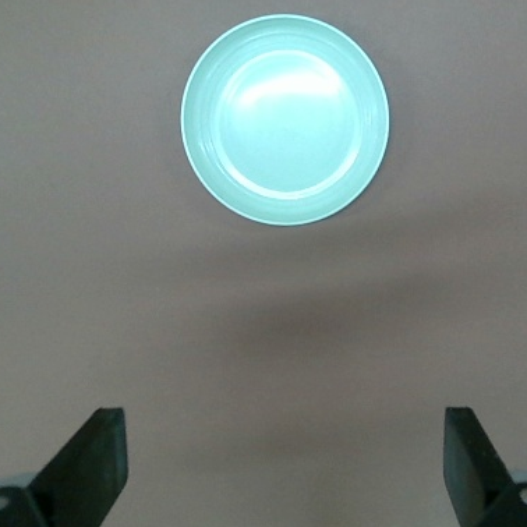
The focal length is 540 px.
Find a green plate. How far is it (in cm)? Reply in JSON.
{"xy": [283, 112], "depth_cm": 52.7}
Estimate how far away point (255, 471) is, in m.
0.600
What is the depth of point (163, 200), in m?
0.549
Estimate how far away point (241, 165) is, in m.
0.535
